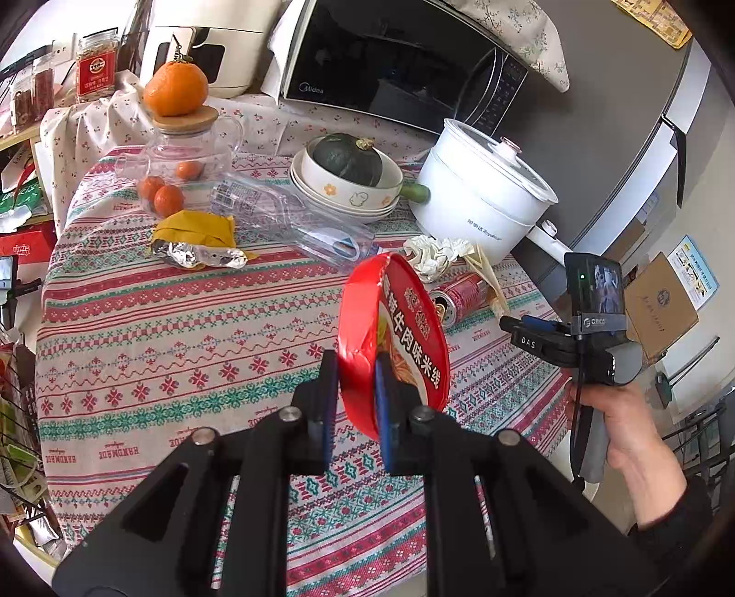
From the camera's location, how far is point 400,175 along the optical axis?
40.0 cm

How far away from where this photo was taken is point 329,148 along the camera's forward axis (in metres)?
0.333

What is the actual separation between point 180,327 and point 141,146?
0.367 meters

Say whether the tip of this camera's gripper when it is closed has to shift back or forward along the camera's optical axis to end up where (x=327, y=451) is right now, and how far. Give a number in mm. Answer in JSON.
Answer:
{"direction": "back", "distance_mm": 62}

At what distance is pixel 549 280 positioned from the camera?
1.917 ft

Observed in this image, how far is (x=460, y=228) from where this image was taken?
40.2 centimetres

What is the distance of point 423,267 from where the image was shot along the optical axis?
1.175 feet

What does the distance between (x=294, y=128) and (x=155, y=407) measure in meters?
0.462

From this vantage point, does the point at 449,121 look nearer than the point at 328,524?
No

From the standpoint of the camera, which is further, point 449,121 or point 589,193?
point 589,193

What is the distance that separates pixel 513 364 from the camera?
1.119 ft

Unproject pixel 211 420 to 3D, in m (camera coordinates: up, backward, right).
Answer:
(-0.107, -0.188, -0.117)

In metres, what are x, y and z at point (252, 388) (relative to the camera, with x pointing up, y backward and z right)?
(-0.086, -0.221, -0.088)

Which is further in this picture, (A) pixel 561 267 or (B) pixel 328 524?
(A) pixel 561 267

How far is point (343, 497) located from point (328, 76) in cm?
52.6

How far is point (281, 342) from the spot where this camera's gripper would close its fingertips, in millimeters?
147

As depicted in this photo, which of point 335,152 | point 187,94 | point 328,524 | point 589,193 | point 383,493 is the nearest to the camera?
point 328,524

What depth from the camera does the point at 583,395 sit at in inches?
6.87

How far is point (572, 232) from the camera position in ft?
1.680

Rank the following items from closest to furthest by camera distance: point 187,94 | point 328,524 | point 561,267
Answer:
point 328,524 → point 187,94 → point 561,267

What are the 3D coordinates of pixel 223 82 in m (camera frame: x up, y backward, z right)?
(0.364, -0.360, -0.233)

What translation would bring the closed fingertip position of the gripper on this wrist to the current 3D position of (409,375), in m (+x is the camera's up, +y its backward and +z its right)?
(-0.015, -0.023, 0.031)

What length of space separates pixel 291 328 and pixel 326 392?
19.3cm

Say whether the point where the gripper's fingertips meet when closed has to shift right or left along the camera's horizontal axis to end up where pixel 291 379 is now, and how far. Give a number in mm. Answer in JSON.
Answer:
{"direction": "left", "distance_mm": 57}

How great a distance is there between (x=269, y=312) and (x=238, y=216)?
121 mm

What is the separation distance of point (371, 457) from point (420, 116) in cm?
54.9

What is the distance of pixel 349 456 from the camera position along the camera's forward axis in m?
0.210
